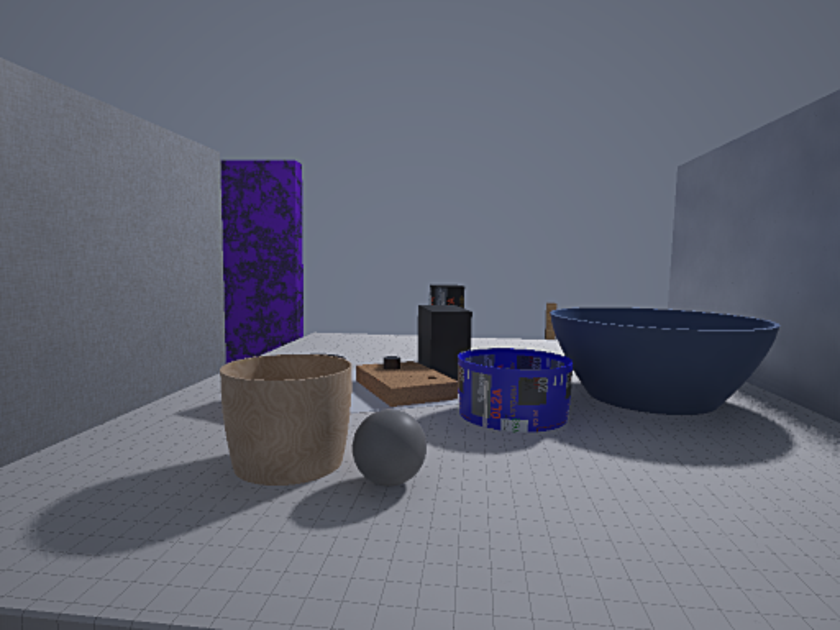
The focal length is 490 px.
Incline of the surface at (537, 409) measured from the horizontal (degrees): 87
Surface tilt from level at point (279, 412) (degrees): 87
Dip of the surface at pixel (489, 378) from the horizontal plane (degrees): 90
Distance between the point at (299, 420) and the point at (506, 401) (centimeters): 21.7
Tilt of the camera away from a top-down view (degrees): 84
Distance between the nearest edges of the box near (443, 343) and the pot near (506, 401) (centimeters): 10.0
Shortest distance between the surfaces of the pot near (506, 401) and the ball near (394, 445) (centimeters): 12.7
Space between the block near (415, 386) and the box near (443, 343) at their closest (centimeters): 0.8
